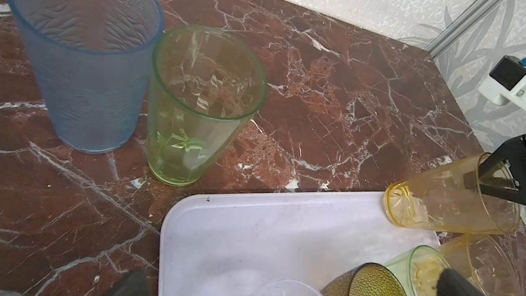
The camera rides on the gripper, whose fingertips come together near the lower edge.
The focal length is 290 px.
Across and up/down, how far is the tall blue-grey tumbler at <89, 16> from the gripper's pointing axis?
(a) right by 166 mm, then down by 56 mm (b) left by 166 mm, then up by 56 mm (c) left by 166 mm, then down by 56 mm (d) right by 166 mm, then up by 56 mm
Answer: (b)
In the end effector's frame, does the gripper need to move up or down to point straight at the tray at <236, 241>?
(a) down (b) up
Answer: (a)
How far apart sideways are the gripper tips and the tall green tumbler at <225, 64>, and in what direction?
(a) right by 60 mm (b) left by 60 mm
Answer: (b)
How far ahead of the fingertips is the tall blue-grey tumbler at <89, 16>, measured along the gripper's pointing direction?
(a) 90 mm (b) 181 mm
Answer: (b)
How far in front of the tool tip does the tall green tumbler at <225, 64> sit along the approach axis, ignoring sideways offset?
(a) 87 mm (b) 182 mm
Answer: (b)
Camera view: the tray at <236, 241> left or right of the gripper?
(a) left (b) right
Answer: (a)
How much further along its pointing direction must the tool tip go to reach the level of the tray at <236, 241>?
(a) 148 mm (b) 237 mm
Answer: (a)
